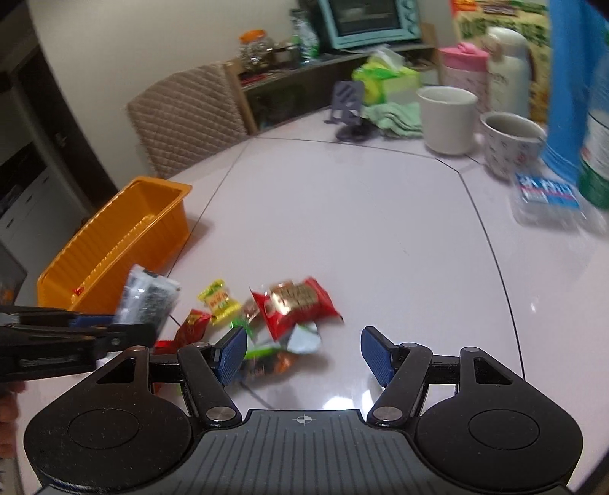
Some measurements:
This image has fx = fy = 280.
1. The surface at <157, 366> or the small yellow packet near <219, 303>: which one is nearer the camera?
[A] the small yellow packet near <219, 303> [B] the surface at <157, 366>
[B] the surface at <157, 366>
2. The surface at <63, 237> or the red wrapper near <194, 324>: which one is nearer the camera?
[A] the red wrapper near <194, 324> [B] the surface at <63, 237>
[A] the red wrapper near <194, 324>
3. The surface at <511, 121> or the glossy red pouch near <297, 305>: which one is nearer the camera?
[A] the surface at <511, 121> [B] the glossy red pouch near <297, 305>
[B] the glossy red pouch near <297, 305>
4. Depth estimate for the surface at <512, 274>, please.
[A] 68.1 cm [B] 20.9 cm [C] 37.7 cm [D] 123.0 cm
[B] 20.9 cm
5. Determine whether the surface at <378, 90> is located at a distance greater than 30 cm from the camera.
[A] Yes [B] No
[A] Yes
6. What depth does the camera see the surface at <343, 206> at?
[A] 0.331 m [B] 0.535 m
[A] 0.331 m
